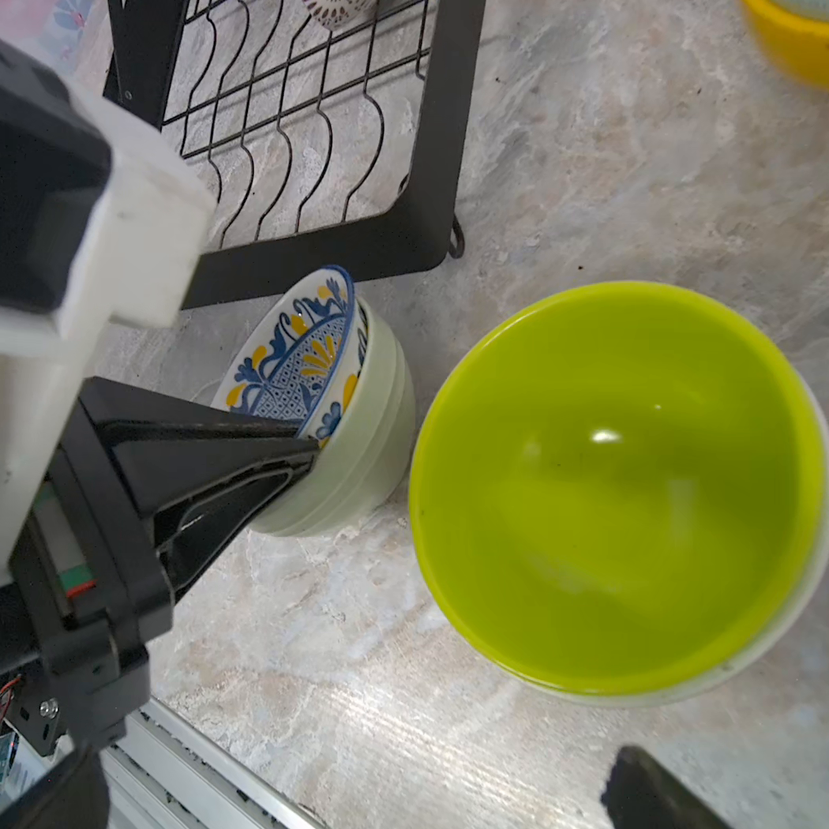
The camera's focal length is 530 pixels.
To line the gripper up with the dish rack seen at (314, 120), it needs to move 1.5 inches to the left.
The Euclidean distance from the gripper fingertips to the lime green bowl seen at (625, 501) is 5.7 inches.
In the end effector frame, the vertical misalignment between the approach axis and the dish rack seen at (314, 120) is 5.1 inches up.
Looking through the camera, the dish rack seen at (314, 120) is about 14.8 inches away.
